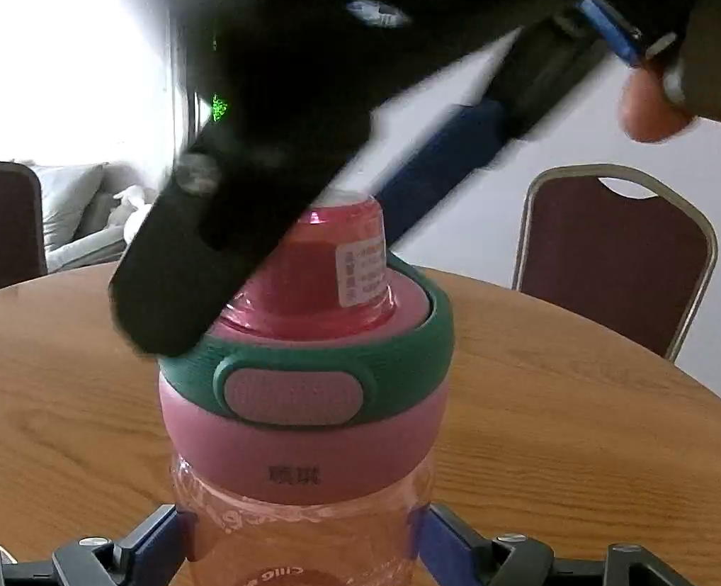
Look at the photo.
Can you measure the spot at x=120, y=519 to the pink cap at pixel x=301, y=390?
Somewhere around 218 mm.

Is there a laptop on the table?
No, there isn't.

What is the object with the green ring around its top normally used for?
It is normally used for holding and carrying a drink.

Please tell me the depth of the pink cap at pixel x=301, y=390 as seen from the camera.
95 mm.

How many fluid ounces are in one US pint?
16 fluid ounces

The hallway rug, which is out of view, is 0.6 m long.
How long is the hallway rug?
The hallway rug is 0.6 m long.

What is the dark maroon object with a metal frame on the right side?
A chair

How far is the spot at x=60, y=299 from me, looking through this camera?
535 mm, roughly.

